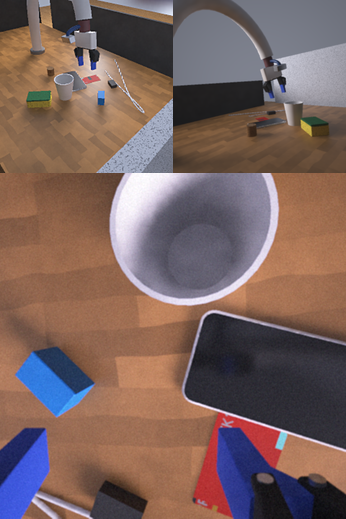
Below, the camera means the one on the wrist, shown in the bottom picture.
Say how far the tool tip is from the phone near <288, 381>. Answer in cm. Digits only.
13.9

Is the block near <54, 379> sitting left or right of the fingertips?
left

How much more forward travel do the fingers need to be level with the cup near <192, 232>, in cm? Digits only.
11.5

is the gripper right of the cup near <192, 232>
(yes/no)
no

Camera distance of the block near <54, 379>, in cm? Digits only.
21.6

